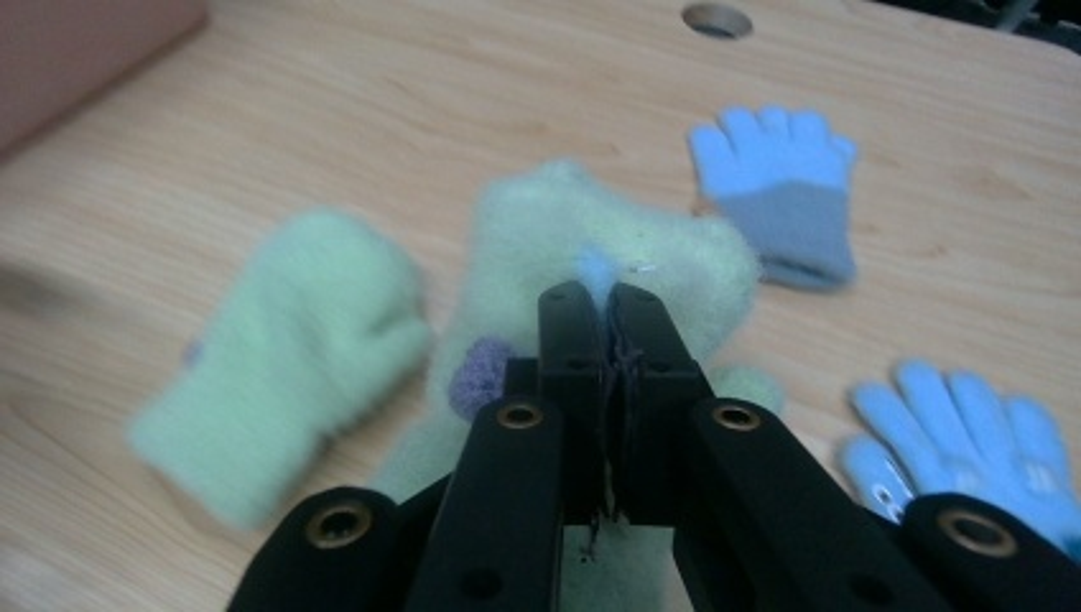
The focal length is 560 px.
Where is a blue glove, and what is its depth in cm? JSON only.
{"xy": [975, 439], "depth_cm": 20.2}
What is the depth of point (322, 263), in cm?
20.4
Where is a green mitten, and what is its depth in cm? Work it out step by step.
Pixel: (317, 335)
Edge pixels: (189, 492), (388, 243)
Span in the image = √((388 - 189)² + (492 - 243)²) = 319 px
Actual span ≈ 10.3 cm
Distance from the camera = focal length × actual span / span in the image = 560 × 10.3 / 319 = 18.1 cm
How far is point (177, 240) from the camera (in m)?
0.239
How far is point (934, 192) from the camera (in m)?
0.293
